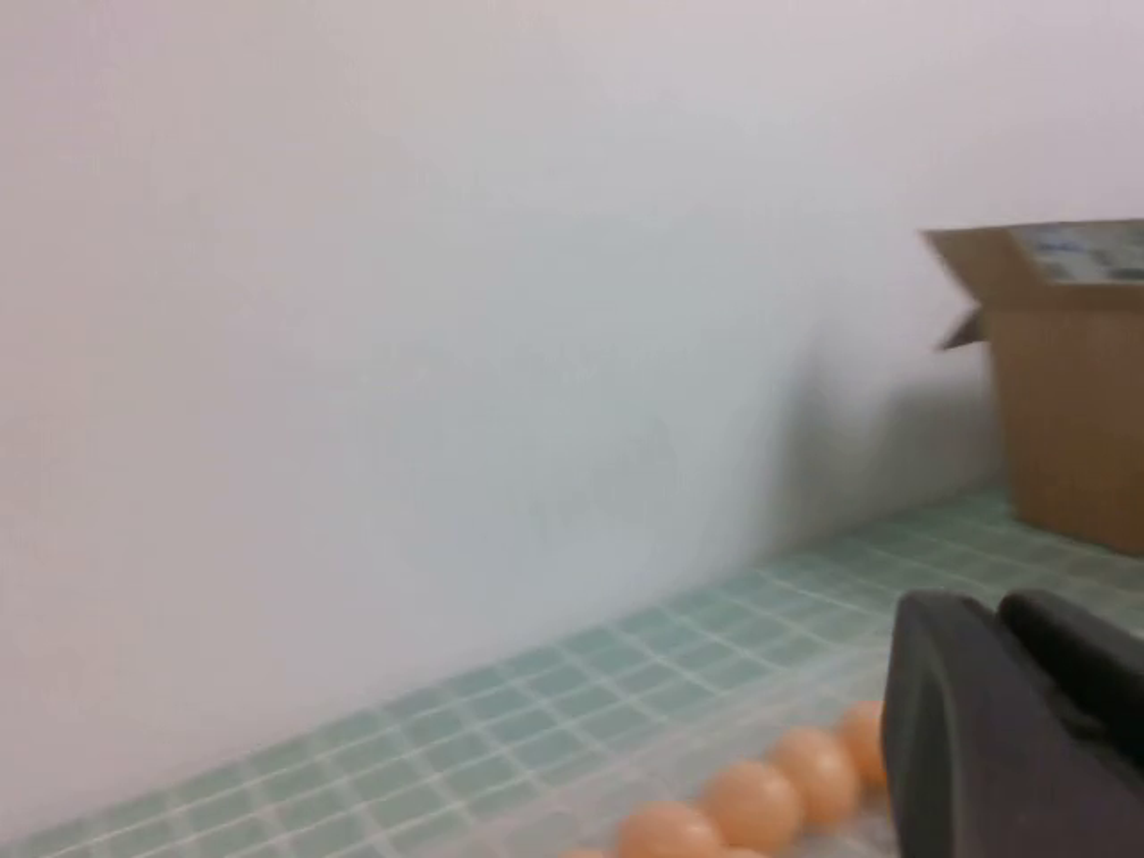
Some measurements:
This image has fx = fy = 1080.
<question>What's the overall length of the egg at <812, 758>, in mm? Format: JSON</question>
<answer>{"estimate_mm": 47}</answer>
